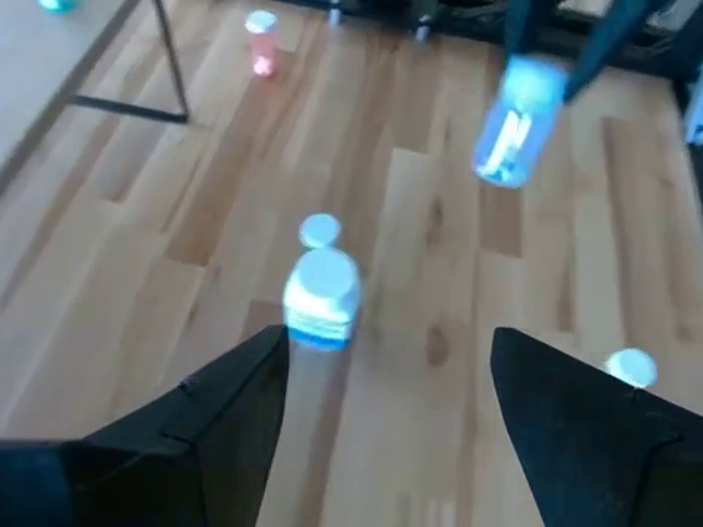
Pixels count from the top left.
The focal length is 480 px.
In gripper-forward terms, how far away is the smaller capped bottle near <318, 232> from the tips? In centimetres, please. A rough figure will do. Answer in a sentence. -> The smaller capped bottle near <318, 232> lies ahead of the gripper tips, along the gripper axis, by 24 centimetres.
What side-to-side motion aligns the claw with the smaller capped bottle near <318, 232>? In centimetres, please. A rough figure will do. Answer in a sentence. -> To line the gripper up with the smaller capped bottle near <318, 232>, it needs to move 4 centimetres left.
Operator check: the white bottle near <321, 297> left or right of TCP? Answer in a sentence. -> In this image, the white bottle near <321, 297> sits on the gripper's left.
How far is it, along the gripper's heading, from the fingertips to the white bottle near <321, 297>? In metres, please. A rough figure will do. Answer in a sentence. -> Counting only the direction the gripper points, the white bottle near <321, 297> is ahead of the jaw tips by 0.18 metres.
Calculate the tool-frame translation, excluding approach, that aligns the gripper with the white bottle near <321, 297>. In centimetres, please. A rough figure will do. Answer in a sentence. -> To line the gripper up with the white bottle near <321, 297> in its own frame, it should move 3 centimetres left and 6 centimetres down.
